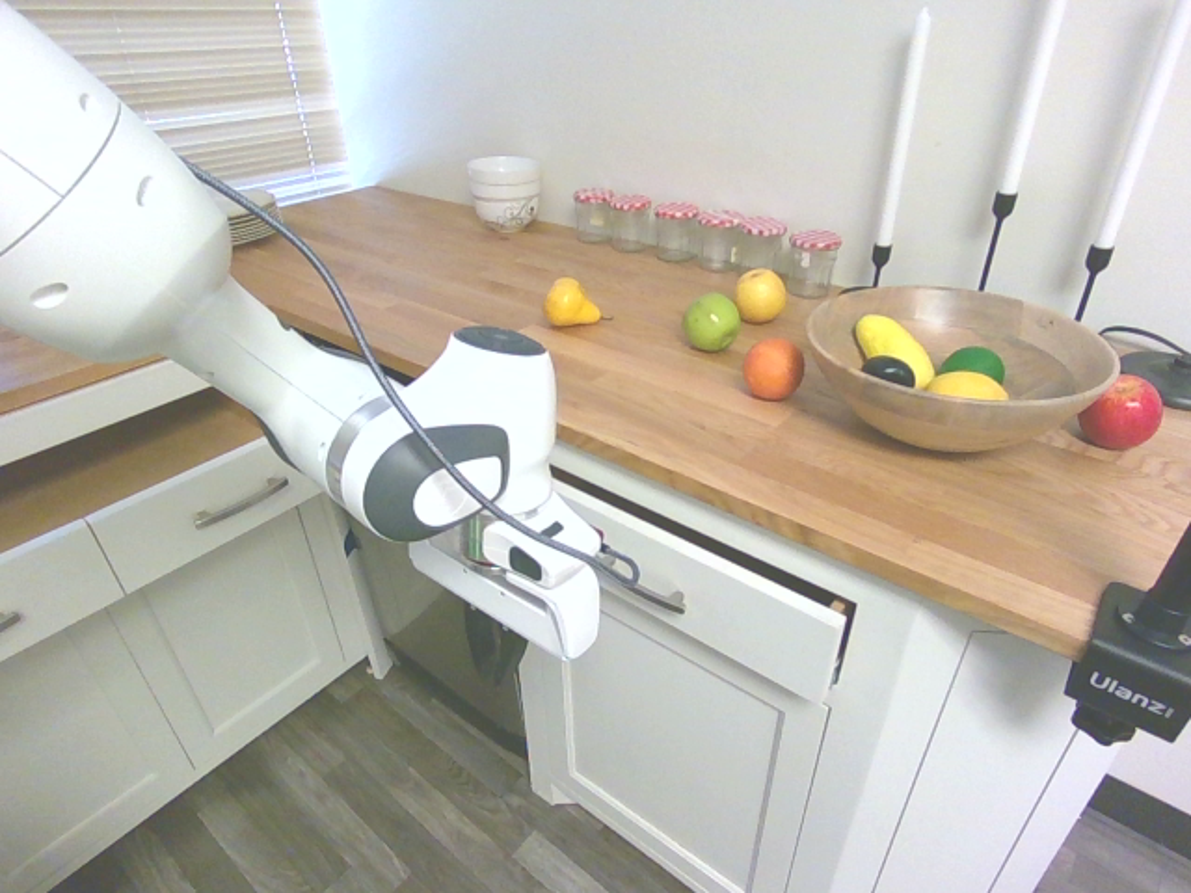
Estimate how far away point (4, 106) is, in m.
0.251
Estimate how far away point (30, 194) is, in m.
0.262
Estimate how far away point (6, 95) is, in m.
0.252
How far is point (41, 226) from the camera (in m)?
0.269
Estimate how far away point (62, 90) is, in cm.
26.9
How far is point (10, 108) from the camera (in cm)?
25.3
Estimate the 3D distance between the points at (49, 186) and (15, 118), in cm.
2.3
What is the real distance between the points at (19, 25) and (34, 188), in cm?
6.0
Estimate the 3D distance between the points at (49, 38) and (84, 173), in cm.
5.5
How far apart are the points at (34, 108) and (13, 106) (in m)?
0.006
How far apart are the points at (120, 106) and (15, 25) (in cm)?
3.9
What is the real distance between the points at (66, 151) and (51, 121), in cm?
1.0
